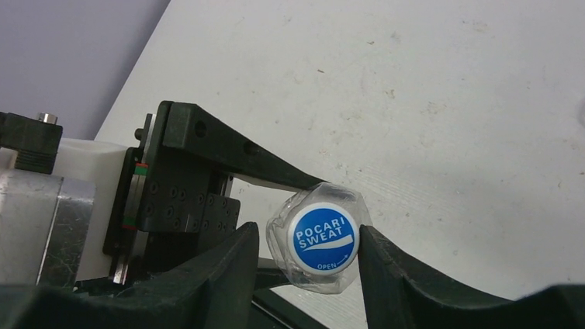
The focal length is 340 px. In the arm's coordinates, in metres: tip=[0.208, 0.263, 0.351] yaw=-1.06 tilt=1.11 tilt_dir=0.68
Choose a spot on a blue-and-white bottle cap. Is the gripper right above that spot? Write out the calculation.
Blue-and-white bottle cap: at (323, 228)
Going straight down, the gripper lands at: (306, 226)
Offset right in the image ≈ 0.012 m
Offset up in the image ≈ -0.002 m
Image right, in the arm's axes = (cos(yaw), sin(yaw)) = (cos(-1.06), sin(-1.06)) = (0.489, -0.872)
Image up, in the arm's axes = (-sin(yaw), cos(yaw)) = (0.872, 0.489)
Move = offset right × image right + offset up × image up = 0.012 × (0.489, -0.872) + (-0.002) × (0.872, 0.489) = (0.004, -0.011) m
Target = tip + move = (0.208, 0.263) + (0.004, -0.011) = (0.212, 0.252) m
Length of the move = √(0.004² + (-0.011)²) = 0.012 m
Lined up (within 0.02 m)? 0.012 < 0.02, so yes
